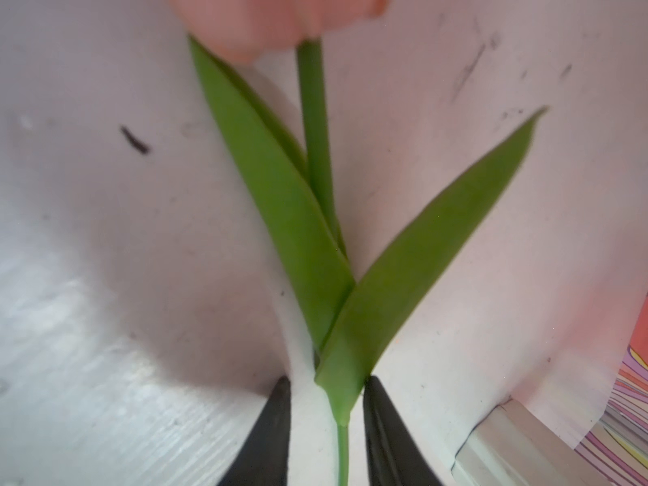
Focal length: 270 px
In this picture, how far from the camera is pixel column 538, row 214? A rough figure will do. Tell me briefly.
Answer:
It's 0.13m away.
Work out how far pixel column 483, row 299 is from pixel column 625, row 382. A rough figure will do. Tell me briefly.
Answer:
0.64m
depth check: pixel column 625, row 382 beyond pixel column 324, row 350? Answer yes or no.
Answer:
Yes
